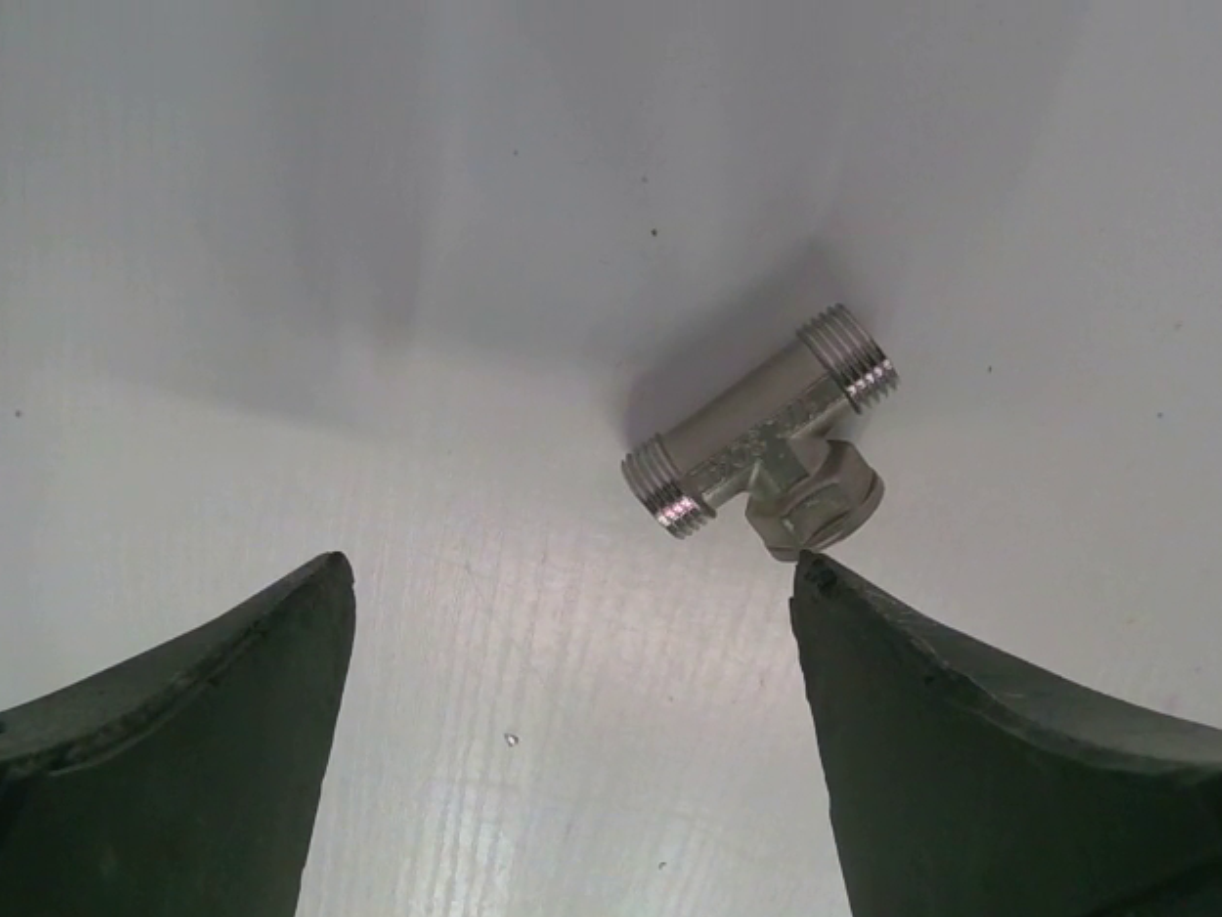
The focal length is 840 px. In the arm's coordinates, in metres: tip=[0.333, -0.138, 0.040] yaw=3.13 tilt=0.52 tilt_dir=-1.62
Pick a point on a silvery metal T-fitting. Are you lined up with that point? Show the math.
Silvery metal T-fitting: at (751, 448)
Going straight down, the gripper lands at: (570, 506)
Error right in the picture ≈ 0.035 m
Error up in the picture ≈ 0.016 m
Picture right, in the arm's axes = (cos(yaw), sin(yaw)) = (cos(3.13), sin(3.13)) = (-1.000, 0.012)
Picture up, in the arm's axes = (-sin(yaw), cos(yaw)) = (-0.012, -1.000)
Move = error right * picture right + error up * picture up = 0.035 * (-1.000, 0.012) + 0.016 * (-0.012, -1.000) = (-0.035, -0.016) m
Goal = tip + move = (0.333, -0.138) + (-0.035, -0.016) = (0.298, -0.154) m
Distance to move = sqrt((-0.035)^2 + (-0.016)^2) = 0.038 m
Lined up (within 0.02 m)? 0.038 >= 0.02, so no
